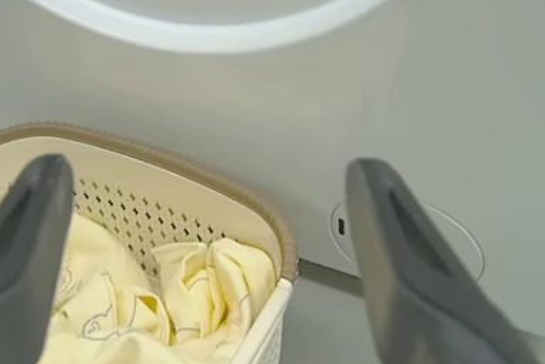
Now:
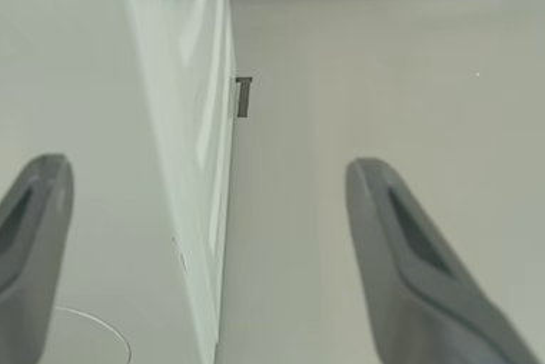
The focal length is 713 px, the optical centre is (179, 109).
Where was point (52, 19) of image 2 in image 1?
out of view
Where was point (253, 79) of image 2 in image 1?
out of view
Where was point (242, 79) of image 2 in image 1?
out of view
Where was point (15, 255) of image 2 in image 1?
on the gripper
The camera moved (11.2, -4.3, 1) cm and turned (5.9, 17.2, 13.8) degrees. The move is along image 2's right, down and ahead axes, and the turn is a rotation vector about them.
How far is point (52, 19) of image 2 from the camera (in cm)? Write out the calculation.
Match in image 1: out of view, so can't triangulate
Depth by eye: about 31.4 cm
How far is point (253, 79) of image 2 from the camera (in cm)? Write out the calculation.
Match in image 1: out of view, so can't triangulate
Depth by eye: about 84.0 cm
